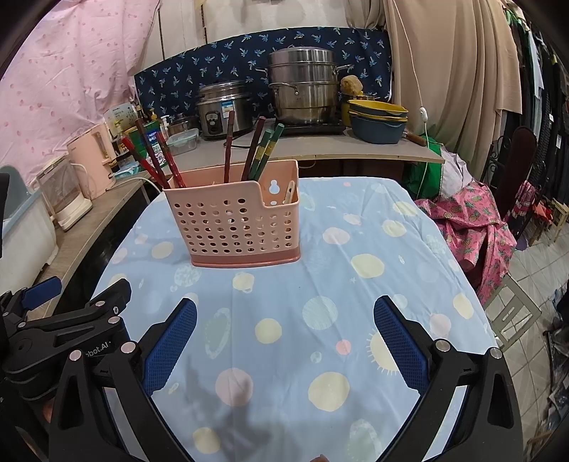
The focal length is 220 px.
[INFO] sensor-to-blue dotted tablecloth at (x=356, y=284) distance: 0.301 metres
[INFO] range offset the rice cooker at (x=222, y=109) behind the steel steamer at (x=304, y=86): 0.124 metres
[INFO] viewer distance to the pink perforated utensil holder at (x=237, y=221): 0.291 metres
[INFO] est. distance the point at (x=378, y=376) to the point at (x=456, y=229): 0.781 metres
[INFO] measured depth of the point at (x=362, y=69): 0.813 metres
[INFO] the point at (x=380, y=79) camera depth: 0.803 metres
